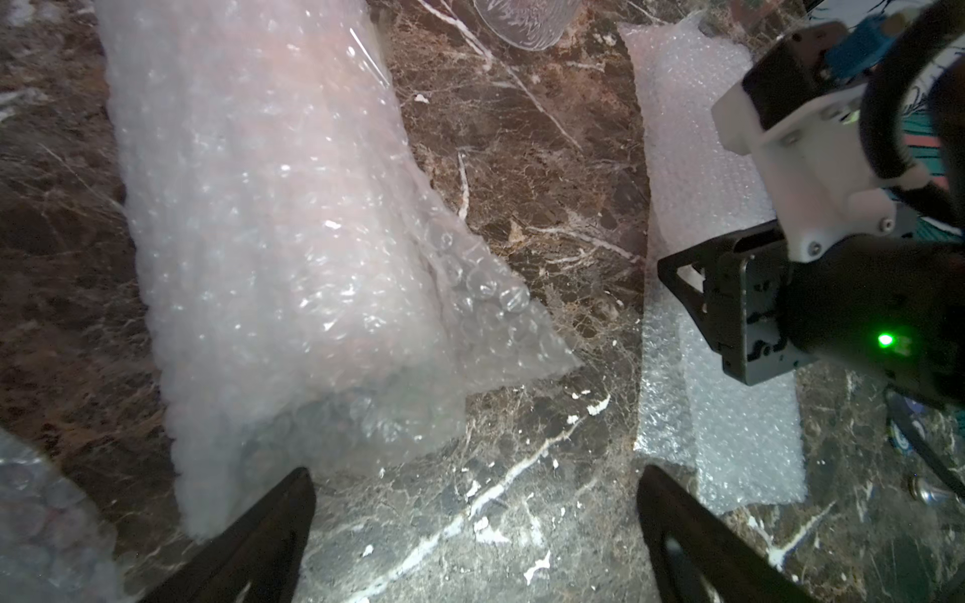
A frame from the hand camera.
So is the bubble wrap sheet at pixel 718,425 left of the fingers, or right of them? Right.
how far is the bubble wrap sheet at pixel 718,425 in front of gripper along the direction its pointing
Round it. Around 13cm.
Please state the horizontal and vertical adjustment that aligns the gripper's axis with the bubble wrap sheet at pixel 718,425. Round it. Right: 19cm and down: 12cm.
